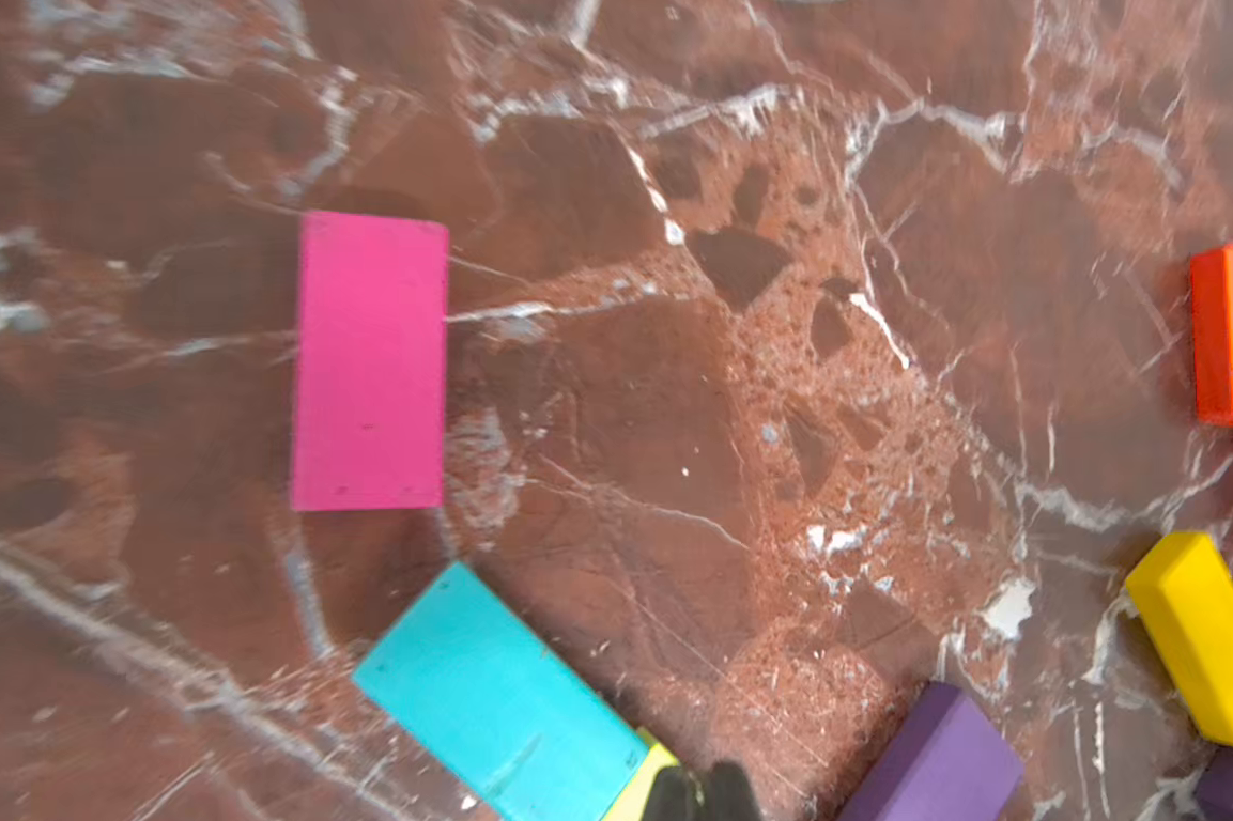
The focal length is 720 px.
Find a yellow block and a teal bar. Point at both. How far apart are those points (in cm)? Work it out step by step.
Yellow block: pixel (1181, 587), depth ~ 23.1 cm
Teal bar: pixel (461, 676), depth ~ 15.2 cm
Offset across the image ~ 20.5 cm
Depth offset = 23.1 - 15.2 = 7.9 cm
Straight-line distance = sqrt(offset across the image**2 + depth offset**2) = sqrt(20.5**2 + 7.9**2) = 22.0 cm
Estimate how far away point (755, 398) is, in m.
0.202
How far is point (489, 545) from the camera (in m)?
0.172
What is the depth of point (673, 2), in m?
0.211
